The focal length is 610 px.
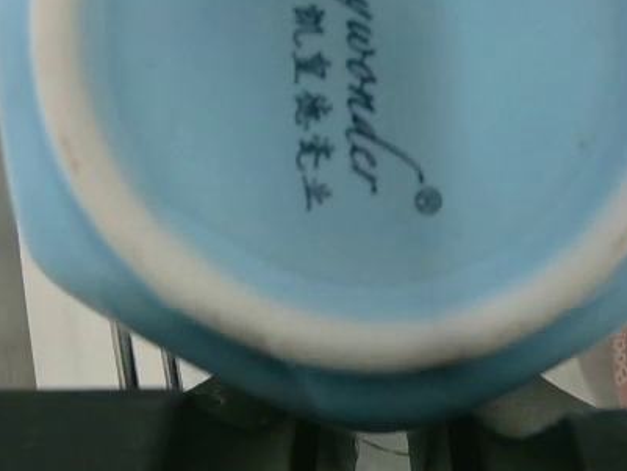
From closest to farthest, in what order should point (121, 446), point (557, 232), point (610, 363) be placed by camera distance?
point (121, 446)
point (557, 232)
point (610, 363)

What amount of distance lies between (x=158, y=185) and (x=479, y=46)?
3.5 cm

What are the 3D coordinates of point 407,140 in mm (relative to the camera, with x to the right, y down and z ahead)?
(10, -10, 61)

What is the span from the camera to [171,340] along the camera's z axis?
0.207ft

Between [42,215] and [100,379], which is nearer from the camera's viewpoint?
[42,215]

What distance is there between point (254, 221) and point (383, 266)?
14 millimetres

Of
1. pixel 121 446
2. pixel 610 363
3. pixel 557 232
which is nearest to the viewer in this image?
pixel 121 446

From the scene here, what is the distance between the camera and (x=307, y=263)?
0.061 metres

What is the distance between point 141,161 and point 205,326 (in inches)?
0.69

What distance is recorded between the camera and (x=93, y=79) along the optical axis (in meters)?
0.062

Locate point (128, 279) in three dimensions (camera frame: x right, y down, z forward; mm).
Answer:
(-18, 4, 61)

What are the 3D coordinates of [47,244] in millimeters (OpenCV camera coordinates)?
(-26, 1, 64)

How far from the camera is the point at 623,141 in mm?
58

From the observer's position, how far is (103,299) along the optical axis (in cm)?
6.4

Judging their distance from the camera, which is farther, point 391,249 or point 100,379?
point 100,379

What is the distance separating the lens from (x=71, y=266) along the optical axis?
6.4 cm

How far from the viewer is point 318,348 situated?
5.8 centimetres

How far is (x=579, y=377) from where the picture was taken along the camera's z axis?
19.3 cm

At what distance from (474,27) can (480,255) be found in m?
0.023

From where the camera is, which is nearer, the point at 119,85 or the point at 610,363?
the point at 119,85

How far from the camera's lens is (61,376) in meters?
0.200

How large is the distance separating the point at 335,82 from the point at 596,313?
0.116 ft
